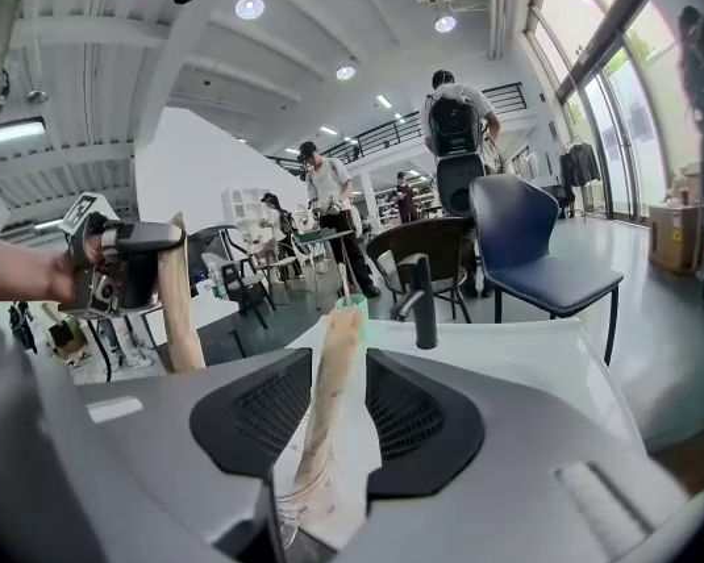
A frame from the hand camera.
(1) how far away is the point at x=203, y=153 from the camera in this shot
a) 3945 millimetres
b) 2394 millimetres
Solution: b) 2394 millimetres
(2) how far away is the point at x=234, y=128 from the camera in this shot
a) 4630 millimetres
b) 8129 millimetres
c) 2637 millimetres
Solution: a) 4630 millimetres
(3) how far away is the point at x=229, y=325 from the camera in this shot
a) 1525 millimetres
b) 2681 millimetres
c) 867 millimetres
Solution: c) 867 millimetres
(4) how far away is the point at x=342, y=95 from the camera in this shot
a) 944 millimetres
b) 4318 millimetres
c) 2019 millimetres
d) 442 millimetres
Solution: b) 4318 millimetres
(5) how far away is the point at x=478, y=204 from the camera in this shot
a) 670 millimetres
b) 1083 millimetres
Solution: a) 670 millimetres
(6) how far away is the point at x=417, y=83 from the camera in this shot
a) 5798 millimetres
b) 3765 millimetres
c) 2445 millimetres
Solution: b) 3765 millimetres
